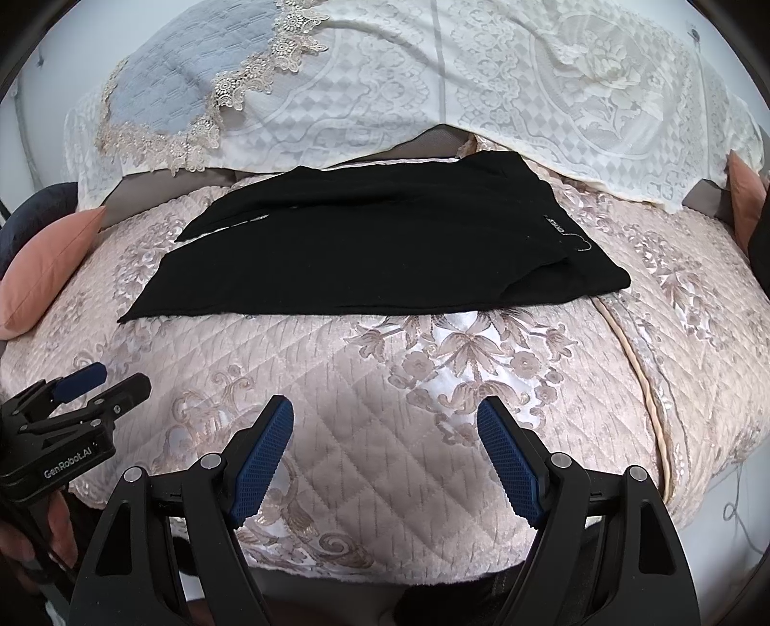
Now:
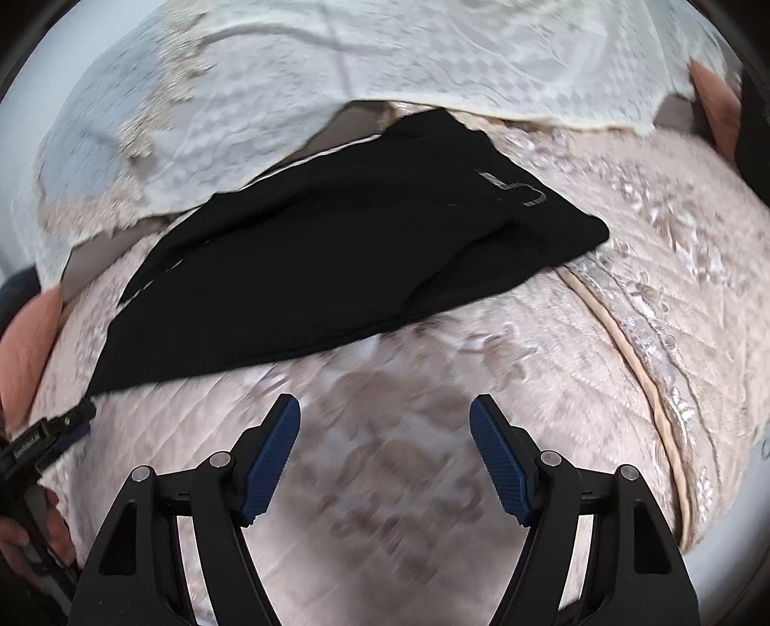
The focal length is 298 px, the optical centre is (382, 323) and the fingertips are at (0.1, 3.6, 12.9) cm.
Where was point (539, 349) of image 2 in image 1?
[579, 343]
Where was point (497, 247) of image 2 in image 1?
[553, 274]
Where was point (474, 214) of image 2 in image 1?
[543, 247]
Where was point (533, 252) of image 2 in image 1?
[578, 283]
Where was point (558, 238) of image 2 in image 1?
[595, 278]
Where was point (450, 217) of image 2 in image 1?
[526, 245]
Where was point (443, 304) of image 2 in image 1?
[520, 300]
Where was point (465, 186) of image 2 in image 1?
[534, 225]
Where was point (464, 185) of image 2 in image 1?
[534, 224]
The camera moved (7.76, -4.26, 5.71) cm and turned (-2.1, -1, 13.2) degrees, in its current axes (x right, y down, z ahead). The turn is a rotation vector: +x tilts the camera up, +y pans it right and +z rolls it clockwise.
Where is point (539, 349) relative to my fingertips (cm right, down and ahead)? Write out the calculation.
In image 1: (579, 343)
Lens distortion: too large to triangulate
Estimated depth ≈ 14.3 cm
Right of the camera ≈ 8.4 cm
Down from the camera ≈ 1.4 cm
Offset = (right, down, depth) - fingertips = (8.4, 1.4, 14.3) - (0.1, 3.6, 12.9) = (8.3, -2.2, 1.4) cm
Between the fingers? no
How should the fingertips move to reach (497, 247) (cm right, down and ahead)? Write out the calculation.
In image 1: (553, 274)
Lens distortion: too large to triangulate
Estimated depth ≈ 18.0 cm
Right of the camera ≈ 7.5 cm
Down from the camera ≈ -5.0 cm
Offset = (right, down, depth) - fingertips = (7.5, -5.0, 18.0) - (0.1, 3.6, 12.9) = (7.4, -8.6, 5.1) cm
Between the fingers? no
